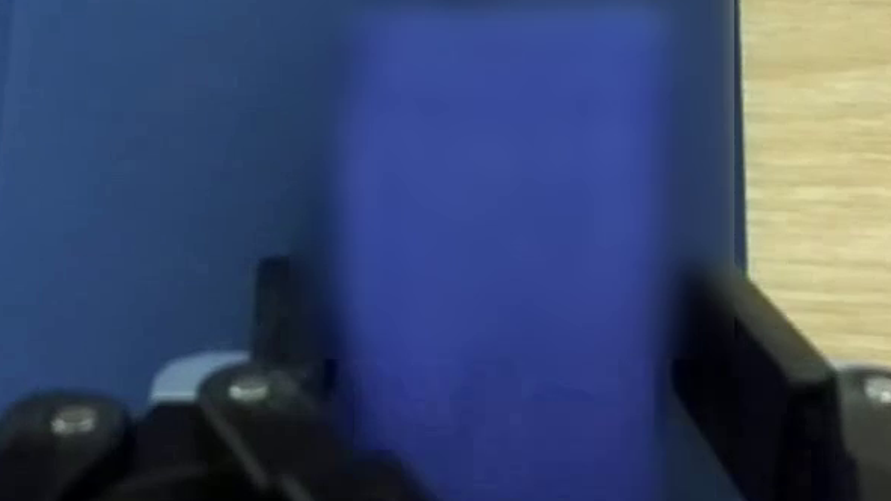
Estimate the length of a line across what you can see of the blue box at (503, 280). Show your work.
Real size ≈ 4.7 cm
Endpoints: (335, 279), (664, 281)
Size in the image = √((664 - 335)² + (281 - 279)²) = 329 px
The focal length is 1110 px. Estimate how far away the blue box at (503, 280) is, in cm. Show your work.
Depth = focal length × real size / size in the image = 1110 × 4.7 / 329 = 15.9 cm
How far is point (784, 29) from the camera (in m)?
0.216
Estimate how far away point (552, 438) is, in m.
0.154
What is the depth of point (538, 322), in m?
0.155
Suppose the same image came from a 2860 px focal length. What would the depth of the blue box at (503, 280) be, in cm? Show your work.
Depth = focal length × real size / size in the image = 2860 × 4.7 / 329 = 40.9 cm
